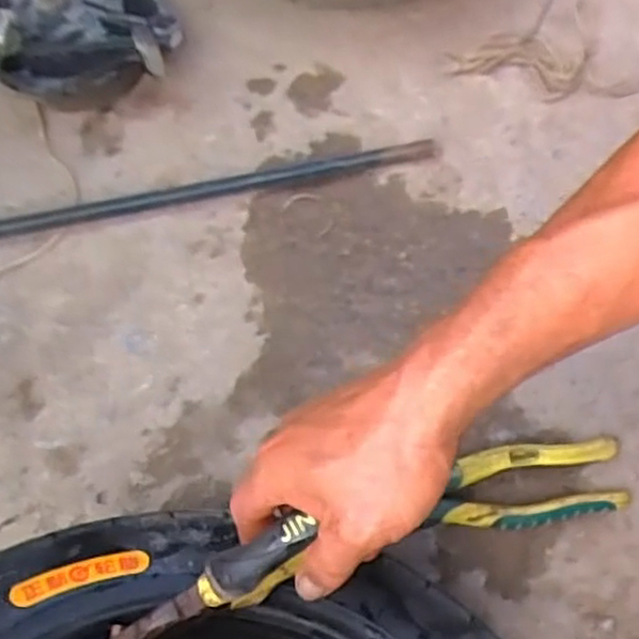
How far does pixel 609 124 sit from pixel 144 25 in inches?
15.18

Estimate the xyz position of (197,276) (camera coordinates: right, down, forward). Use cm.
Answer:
(-9.3, -3.2, 59.5)

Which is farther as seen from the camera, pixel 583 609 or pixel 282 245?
pixel 282 245

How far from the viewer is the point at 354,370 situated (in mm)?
548

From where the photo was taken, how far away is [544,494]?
49.8 centimetres

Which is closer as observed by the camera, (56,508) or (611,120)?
(56,508)

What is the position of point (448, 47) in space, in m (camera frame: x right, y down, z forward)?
(0.113, -0.235, 0.678)

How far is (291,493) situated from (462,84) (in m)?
0.445

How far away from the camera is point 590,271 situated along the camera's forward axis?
290mm

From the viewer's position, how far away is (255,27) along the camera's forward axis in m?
0.689

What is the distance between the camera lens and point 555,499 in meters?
0.478

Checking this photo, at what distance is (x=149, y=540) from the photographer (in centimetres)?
41.4

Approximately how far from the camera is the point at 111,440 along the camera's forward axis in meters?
0.539

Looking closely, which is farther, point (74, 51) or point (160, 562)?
point (74, 51)

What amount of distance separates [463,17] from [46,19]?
0.349 metres

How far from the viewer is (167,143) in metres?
0.656

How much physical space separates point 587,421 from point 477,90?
0.308 meters

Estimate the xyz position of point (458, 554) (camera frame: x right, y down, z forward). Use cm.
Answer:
(9.2, 15.4, 47.8)

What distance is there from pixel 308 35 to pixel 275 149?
0.119 meters

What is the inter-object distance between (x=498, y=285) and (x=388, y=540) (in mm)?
121

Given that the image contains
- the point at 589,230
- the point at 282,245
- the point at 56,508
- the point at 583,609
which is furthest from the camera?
the point at 282,245

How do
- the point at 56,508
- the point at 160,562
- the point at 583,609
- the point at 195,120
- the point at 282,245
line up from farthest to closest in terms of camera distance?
the point at 195,120 → the point at 282,245 → the point at 56,508 → the point at 583,609 → the point at 160,562

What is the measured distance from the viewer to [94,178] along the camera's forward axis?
639 mm
